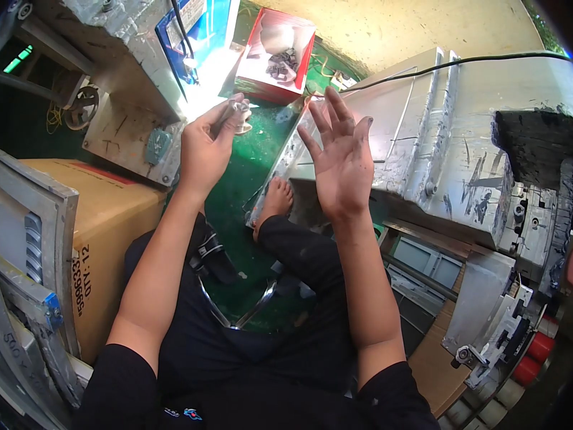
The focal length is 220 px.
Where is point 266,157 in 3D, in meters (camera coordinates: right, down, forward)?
(-0.077, -0.233, 0.867)

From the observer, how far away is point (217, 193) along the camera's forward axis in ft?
2.744

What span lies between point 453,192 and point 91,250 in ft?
1.761

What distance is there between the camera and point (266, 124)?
0.841m

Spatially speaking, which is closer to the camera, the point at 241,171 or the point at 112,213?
the point at 112,213

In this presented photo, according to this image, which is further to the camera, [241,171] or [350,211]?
[241,171]

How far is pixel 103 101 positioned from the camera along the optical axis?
1.643 feet

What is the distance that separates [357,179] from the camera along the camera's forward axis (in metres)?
0.234

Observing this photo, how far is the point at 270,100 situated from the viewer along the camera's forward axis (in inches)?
30.82

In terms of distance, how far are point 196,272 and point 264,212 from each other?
0.384m

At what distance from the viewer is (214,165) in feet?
0.869

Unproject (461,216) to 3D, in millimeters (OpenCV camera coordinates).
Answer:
(223, 0, 214)

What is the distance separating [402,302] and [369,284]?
1.660 ft

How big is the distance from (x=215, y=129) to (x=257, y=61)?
0.579m

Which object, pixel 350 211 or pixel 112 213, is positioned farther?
pixel 112 213

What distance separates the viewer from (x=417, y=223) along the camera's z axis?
372 millimetres

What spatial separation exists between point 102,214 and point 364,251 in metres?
0.426

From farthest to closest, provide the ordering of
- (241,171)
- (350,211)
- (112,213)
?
(241,171)
(112,213)
(350,211)

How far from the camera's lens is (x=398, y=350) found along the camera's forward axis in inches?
11.04

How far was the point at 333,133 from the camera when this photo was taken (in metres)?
0.283

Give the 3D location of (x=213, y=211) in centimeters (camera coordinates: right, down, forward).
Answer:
(-28.9, -1.6, 83.7)

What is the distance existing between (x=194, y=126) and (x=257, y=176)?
2.083 feet

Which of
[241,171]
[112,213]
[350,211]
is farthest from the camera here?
[241,171]
